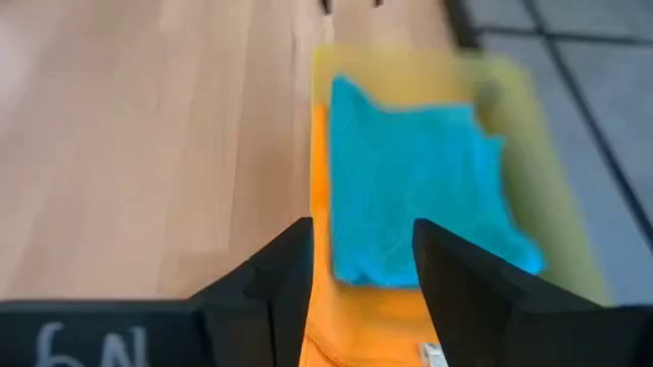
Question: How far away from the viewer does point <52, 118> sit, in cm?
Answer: 27.5 cm

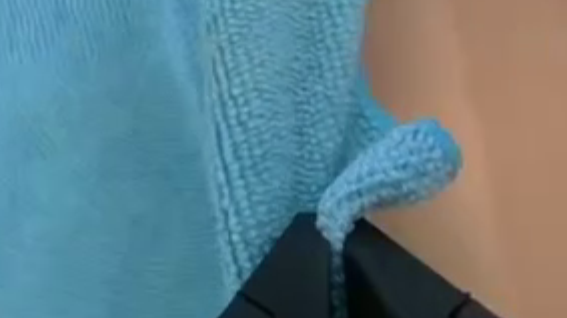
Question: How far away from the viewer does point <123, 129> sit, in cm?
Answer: 15.5 cm

